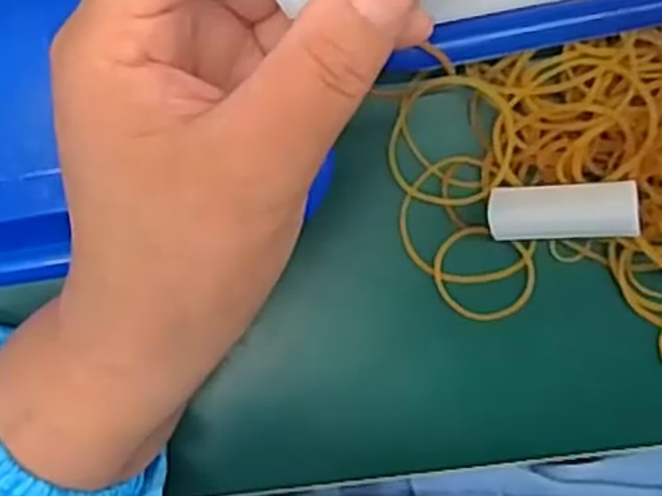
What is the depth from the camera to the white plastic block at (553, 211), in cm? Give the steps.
Opposite edges: (486, 214), (639, 209)
Real size across the view ≈ 5.0 cm
Size in the image = sqrt((639 - 486)^2 + (214 - 209)^2) = 153 px
Focal length ≈ 900 px
Depth = focal length * real size / size in the image = 900 * 5.0 / 153 = 29.4 cm
